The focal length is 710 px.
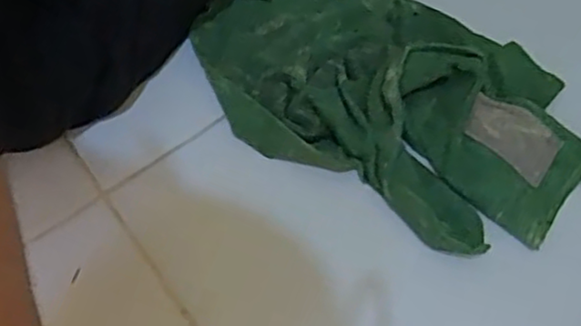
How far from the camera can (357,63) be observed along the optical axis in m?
0.541

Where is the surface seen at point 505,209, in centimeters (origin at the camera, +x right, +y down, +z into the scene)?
(15.4, 3.4, 51.1)

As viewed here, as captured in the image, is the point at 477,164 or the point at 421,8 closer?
the point at 477,164

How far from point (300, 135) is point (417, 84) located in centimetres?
9.6

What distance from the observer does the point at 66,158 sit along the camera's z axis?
0.529 metres

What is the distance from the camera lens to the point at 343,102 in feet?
1.709

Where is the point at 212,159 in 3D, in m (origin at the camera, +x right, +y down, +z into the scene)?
(-0.060, -0.002, 0.545)

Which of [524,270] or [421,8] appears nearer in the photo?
[524,270]

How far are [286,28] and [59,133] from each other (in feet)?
0.641

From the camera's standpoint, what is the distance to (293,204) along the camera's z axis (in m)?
0.549

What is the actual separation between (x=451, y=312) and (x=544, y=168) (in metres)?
0.127

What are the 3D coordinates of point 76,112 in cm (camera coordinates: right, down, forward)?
(-16.0, -3.8, 52.3)

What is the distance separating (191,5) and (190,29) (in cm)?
2.1

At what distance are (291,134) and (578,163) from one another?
0.209 metres

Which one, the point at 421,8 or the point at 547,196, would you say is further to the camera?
the point at 421,8

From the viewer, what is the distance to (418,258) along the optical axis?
541 mm

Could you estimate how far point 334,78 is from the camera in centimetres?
53.8

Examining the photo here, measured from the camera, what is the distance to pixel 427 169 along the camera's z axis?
52.9 cm

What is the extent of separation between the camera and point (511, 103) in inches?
20.82

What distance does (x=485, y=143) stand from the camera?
20.36 inches

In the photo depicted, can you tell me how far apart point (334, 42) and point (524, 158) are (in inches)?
6.53
